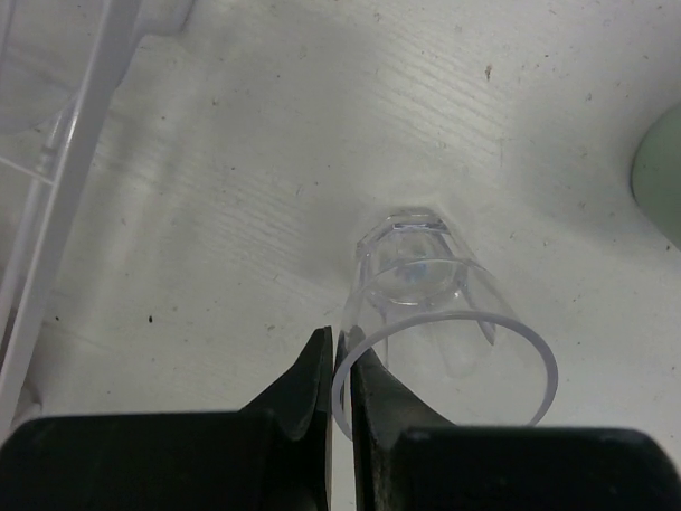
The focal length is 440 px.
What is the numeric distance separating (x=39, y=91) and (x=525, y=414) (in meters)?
0.256

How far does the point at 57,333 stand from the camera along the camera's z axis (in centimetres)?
20.4

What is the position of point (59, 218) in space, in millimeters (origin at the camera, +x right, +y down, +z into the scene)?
(-116, -15, 182)

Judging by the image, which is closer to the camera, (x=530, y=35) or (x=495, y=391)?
(x=530, y=35)

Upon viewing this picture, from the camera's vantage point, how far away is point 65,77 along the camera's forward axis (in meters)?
0.161

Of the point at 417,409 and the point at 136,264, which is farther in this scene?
the point at 136,264

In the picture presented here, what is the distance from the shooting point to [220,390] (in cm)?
21.6

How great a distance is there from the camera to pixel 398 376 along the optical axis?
0.094 m

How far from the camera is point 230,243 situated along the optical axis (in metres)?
0.185

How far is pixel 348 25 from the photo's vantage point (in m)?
0.153

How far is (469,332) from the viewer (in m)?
0.205

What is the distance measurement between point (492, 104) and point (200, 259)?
132 mm

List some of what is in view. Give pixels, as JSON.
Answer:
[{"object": "upright clear plastic cup", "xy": [437, 283]}]

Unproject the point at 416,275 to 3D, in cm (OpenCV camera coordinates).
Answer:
(3.3, 0.9, 18.8)

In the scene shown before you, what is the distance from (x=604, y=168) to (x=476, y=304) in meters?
0.075

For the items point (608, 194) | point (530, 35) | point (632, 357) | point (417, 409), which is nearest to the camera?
point (417, 409)

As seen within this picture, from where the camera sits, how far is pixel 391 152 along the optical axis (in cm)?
17.0

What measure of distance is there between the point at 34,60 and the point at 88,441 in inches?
6.94
